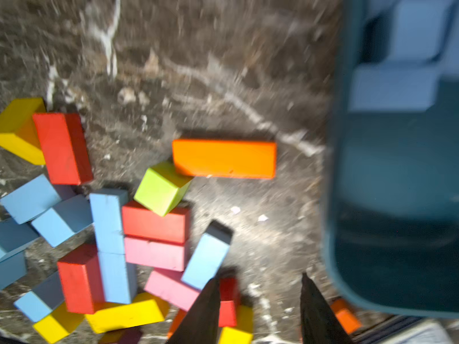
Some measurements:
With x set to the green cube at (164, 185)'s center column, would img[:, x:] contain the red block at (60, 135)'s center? No
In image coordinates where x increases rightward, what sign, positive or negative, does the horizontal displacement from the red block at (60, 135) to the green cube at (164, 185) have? Positive
